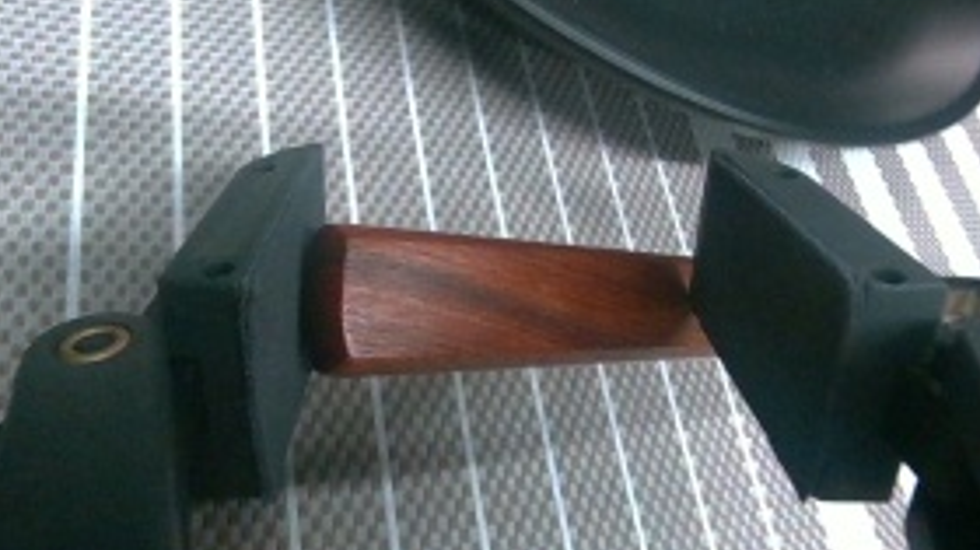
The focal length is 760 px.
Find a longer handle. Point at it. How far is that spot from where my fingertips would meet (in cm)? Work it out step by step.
Where the fingertips would meet: at (509, 233), depth ≈ 11.4 cm
Longer handle: at (425, 303), depth ≈ 8.5 cm
Ahead = object depth - fingertip depth = 8.5 - 11.4 = -2.9 cm
Right of the fingertips ≈ -1.2 cm
Down from the fingertips ≈ 0.6 cm
Distance = √(ahead² + right² + down²) = √((-2.9)² + (-1.2)² + 0.6²) = 3.2 cm
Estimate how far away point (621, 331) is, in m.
0.095
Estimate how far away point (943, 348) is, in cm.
6.9
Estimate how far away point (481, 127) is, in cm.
13.3
